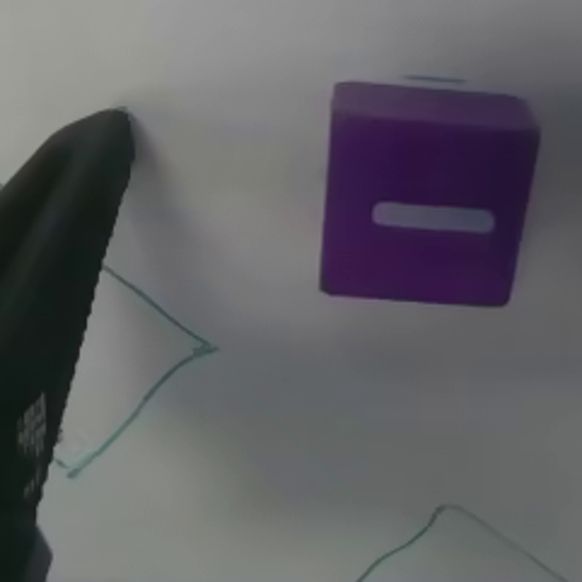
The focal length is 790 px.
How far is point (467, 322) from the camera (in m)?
0.140
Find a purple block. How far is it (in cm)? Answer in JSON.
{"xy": [435, 148], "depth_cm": 10.9}
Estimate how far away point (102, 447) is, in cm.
15.1
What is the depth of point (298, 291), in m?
0.137
